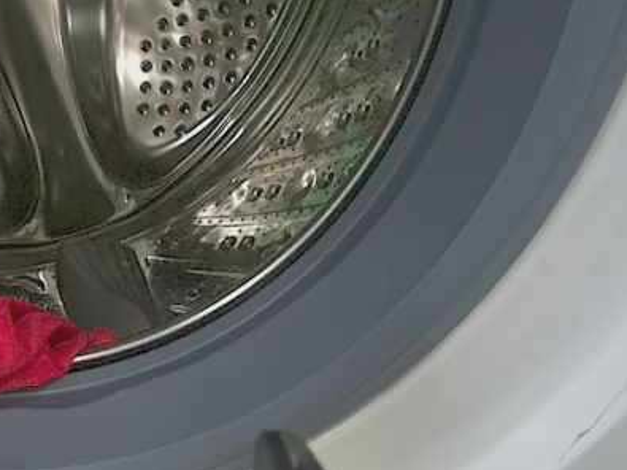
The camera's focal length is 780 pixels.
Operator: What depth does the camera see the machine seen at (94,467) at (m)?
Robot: Approx. 0.260 metres
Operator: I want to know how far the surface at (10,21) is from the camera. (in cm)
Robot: Approx. 48.5 centimetres
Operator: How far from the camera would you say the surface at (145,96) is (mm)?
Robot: Approx. 536 millimetres
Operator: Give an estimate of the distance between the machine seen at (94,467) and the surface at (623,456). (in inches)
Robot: Approx. 8.2 inches
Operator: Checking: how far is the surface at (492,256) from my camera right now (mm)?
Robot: Approx. 272 millimetres
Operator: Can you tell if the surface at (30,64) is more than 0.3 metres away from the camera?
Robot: Yes
